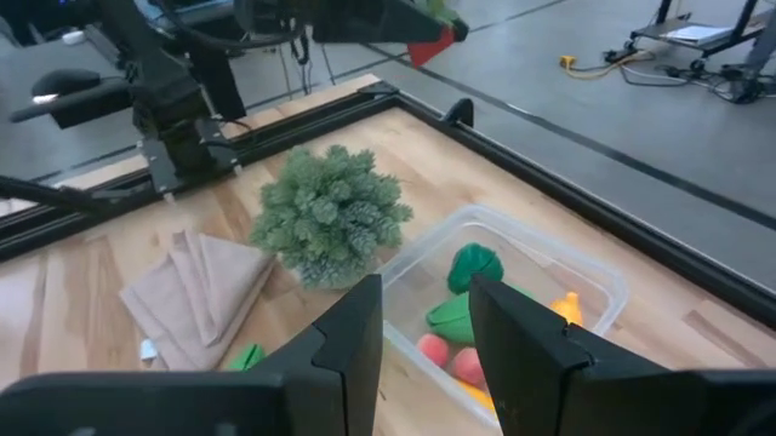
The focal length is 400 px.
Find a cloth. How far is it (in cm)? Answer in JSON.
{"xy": [189, 300], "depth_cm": 41.2}
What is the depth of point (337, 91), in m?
0.79
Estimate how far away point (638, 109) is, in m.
2.36
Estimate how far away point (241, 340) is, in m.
0.39
